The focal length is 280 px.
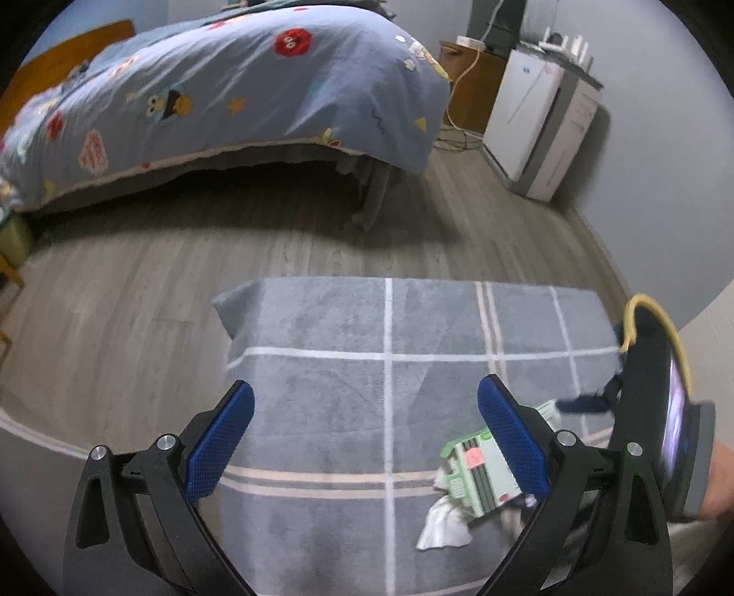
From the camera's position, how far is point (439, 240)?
0.722m

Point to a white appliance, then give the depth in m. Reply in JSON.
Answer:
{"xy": [537, 124], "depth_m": 0.700}

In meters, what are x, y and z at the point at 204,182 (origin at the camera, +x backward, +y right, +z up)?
(-0.767, -0.544, 0.403)

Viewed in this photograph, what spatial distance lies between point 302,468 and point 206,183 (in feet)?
2.986

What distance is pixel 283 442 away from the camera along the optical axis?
0.216 m

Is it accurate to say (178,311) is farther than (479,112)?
No

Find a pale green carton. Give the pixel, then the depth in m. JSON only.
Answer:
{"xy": [482, 472], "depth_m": 0.187}

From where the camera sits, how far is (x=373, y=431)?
0.233 metres

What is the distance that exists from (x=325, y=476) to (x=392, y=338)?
15.0 centimetres

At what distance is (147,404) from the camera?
1.290ft

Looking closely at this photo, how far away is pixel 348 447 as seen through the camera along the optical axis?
0.730ft

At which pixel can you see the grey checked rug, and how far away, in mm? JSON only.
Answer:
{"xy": [349, 399], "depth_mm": 247}

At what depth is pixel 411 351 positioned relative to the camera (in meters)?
0.281

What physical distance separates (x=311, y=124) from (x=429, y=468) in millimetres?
605

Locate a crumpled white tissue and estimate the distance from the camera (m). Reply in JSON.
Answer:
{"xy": [443, 527], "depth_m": 0.179}

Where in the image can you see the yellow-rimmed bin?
[652, 317]

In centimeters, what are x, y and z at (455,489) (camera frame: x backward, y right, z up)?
(-19.6, 7.6, -16.1)

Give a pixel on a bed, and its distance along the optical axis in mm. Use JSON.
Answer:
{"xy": [220, 101], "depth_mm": 440}

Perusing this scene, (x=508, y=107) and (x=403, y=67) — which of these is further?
(x=508, y=107)

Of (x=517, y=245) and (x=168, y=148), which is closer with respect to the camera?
(x=168, y=148)

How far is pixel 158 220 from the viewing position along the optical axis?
2.156ft

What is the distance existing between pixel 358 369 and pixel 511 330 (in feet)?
0.624

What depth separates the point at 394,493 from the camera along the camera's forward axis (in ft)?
0.666
